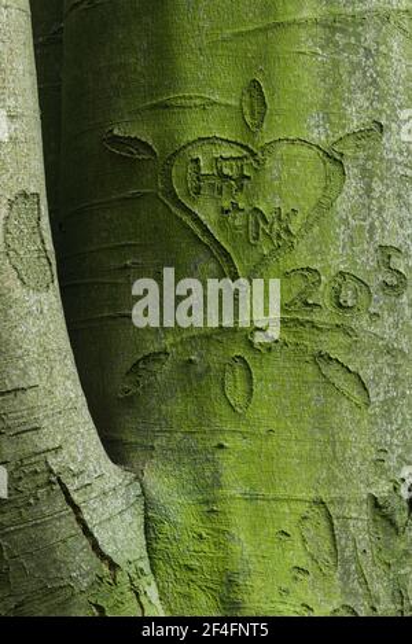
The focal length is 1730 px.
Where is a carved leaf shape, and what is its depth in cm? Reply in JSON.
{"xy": [239, 383], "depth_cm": 194.4}
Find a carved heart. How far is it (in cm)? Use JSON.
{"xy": [250, 197], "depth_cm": 196.9}
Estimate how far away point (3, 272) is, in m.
1.805
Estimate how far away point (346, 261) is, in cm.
197.5
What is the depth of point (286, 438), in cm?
194.0
